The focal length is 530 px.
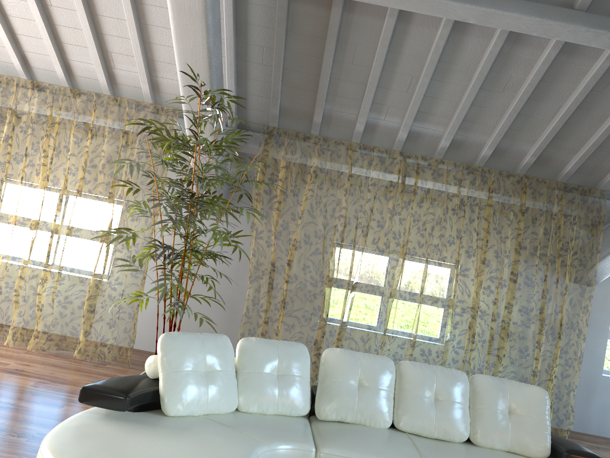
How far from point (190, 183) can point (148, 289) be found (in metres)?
2.49

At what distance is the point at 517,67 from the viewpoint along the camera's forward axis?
14.3ft

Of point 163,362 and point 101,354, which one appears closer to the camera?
point 163,362

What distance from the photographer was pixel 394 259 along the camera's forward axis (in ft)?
35.8

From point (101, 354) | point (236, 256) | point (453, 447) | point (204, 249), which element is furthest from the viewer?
point (101, 354)

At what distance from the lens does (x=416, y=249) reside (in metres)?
10.8

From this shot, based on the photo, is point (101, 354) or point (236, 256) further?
point (101, 354)

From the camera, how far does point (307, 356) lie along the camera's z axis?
10.9ft

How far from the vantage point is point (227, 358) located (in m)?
3.02

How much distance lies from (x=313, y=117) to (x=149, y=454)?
3737mm

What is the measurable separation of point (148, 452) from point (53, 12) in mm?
4034

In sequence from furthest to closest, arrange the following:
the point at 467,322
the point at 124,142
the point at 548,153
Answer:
1. the point at 124,142
2. the point at 467,322
3. the point at 548,153

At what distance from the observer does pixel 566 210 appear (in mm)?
10319

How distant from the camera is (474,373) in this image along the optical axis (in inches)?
382

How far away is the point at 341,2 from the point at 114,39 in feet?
7.05

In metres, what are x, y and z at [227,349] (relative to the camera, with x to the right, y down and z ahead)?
(-0.45, 0.70, 3.06)

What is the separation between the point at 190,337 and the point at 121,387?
45 cm

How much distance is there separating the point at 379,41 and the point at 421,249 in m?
6.79

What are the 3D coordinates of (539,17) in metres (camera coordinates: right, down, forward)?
(1.63, -1.47, 3.68)

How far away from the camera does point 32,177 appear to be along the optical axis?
1299cm

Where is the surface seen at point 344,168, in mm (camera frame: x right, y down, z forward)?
(845, -1290, 11270)

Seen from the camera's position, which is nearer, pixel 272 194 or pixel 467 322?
pixel 467 322

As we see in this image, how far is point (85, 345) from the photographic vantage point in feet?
37.7
